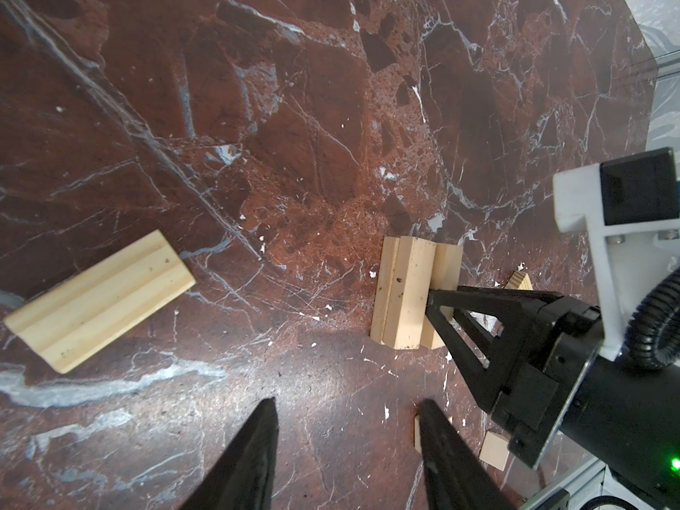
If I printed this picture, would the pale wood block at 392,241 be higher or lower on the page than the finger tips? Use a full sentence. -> The pale wood block at 392,241 is higher in the picture.
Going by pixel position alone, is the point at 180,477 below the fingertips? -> Yes.
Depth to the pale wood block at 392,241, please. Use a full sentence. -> The pale wood block at 392,241 sits 0.215 meters from the camera.
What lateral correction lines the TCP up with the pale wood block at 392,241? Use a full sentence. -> Compared with the fingertips, the pale wood block at 392,241 sits off to the side by 0.032 meters to the right.
